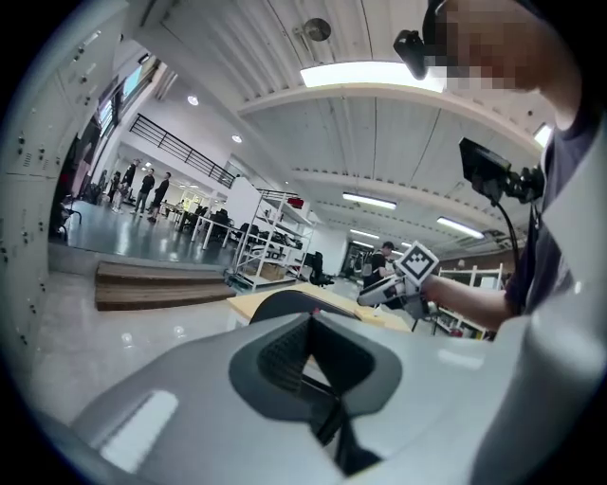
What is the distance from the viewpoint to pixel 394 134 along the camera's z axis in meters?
1.44

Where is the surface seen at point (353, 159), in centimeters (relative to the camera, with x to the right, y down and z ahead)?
(80.4, -146.2, 224.5)

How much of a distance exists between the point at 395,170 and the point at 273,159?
2.37 m

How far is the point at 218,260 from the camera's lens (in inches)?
102.72

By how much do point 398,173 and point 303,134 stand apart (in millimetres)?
1774

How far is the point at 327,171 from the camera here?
9.781 ft

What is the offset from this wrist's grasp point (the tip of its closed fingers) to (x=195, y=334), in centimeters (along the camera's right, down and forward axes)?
(-103.5, 79.9, 87.6)

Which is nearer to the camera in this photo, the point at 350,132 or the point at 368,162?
the point at 350,132

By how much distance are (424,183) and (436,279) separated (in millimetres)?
2820

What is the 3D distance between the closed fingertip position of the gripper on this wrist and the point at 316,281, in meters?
3.40

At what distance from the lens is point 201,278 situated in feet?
5.74

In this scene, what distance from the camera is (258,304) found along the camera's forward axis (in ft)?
2.16

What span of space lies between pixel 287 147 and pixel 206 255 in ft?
9.06

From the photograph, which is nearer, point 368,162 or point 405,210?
point 368,162

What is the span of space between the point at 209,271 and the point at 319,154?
288.6 centimetres

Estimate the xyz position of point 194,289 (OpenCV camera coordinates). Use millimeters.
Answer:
(-1475, 615, 1550)

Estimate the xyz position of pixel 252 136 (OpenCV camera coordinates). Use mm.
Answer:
(-956, -1861, 2086)

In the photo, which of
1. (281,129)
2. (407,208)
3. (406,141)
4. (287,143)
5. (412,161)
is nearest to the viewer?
(406,141)

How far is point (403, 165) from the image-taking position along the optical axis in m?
1.91

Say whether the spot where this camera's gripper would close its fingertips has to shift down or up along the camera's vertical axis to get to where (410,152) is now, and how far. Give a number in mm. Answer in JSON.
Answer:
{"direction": "up", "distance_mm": 1363}

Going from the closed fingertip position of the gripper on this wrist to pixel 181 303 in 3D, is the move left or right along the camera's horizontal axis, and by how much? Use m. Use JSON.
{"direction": "left", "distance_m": 1.425}

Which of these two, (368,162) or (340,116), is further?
(368,162)

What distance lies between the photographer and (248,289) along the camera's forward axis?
248.4 centimetres

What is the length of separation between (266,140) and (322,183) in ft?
5.04

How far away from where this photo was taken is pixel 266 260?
263.1 cm

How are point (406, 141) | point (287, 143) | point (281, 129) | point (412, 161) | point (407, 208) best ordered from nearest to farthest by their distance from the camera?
point (406, 141)
point (412, 161)
point (281, 129)
point (287, 143)
point (407, 208)

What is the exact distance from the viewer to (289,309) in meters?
0.46
